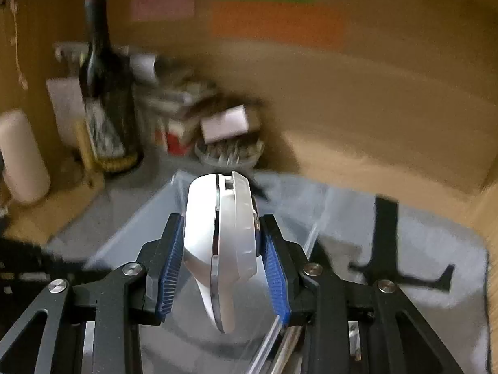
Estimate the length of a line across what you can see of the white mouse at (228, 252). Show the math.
Actual size ≈ 3.3 cm
Opposite edges: (184, 251), (258, 253)
Apparent size = √((258 − 184)² + (253 − 251)²) = 74 px
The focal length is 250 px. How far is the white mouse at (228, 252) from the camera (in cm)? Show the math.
Distance from the camera = focal length × actual size / apparent size = 250 × 3.3 / 74 = 11.1 cm
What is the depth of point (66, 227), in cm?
30.3
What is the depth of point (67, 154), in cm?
45.9
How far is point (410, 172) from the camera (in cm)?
32.6
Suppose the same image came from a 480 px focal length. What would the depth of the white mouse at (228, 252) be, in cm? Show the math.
Distance from the camera = focal length × actual size / apparent size = 480 × 3.3 / 74 = 21.4 cm
